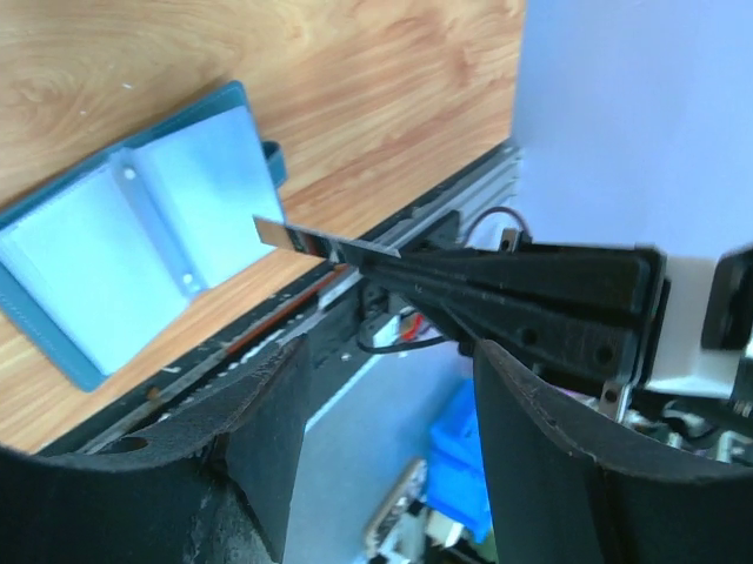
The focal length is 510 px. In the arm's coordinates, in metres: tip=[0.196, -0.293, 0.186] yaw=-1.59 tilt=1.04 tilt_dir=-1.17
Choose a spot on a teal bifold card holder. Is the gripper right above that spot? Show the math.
Teal bifold card holder: at (94, 259)
Spot straight below the gripper: (74, 219)
Error right in the image ≈ 0.003 m
Error up in the image ≈ -0.022 m
Image right, in the arm's axes = (cos(yaw), sin(yaw)) = (cos(-1.59), sin(-1.59)) = (-0.019, -1.000)
Image up, in the arm's axes = (-sin(yaw), cos(yaw)) = (1.000, -0.019)
Move = error right × image right + error up × image up = 0.003 × (-0.019, -1.000) + (-0.022) × (1.000, -0.019) = (-0.022, -0.003) m
Target = tip + move = (0.196, -0.293) + (-0.022, -0.003) = (0.174, -0.296) m
Distance to move = √((-0.022)² + (-0.003)²) = 0.022 m
Lined up (within 0.02 m)? 0.022 ≥ 0.02, so no
